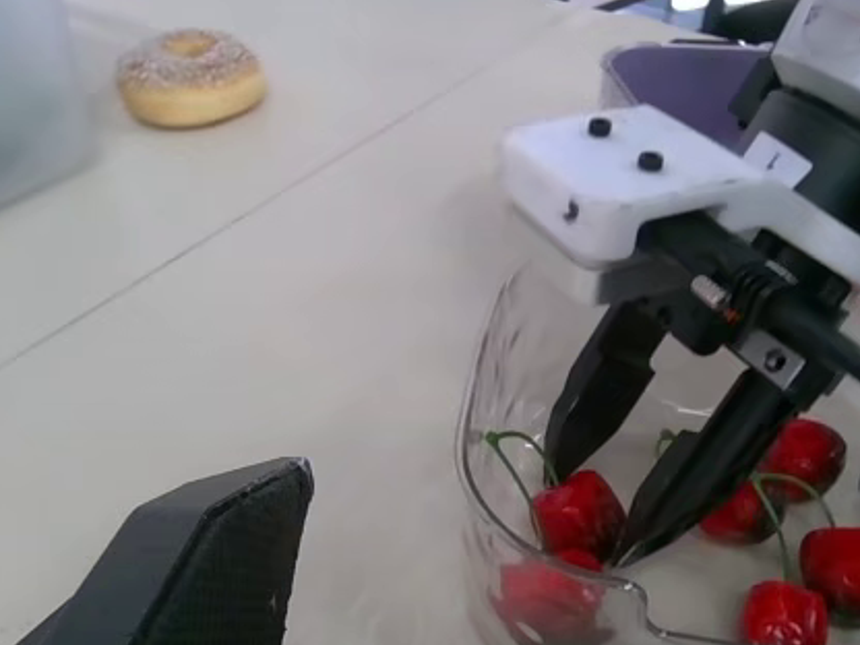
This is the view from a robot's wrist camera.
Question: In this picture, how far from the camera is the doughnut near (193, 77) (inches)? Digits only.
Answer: 18.6

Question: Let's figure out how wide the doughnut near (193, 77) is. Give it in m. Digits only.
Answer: 0.082

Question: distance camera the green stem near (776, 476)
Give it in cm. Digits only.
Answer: 28.3

